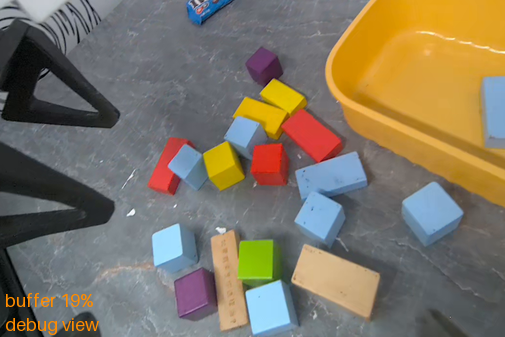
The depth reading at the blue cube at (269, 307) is 24.6 cm.
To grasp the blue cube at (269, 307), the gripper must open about 3.5 cm.
